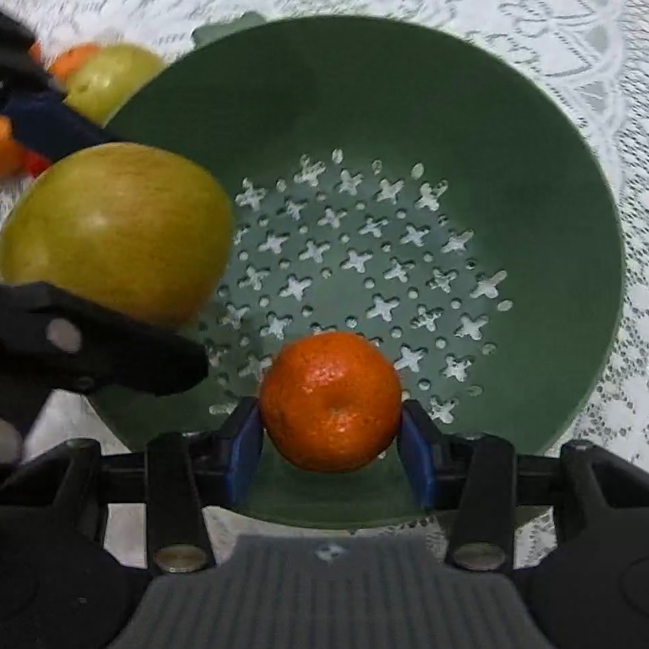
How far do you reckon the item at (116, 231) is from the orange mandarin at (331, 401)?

6.7 centimetres.

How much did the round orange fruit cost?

I can't tell its price from the photo.

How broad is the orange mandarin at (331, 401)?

3.9 centimetres.

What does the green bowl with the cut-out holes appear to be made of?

It appears to be made of plastic.

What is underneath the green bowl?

A white lacy cloth

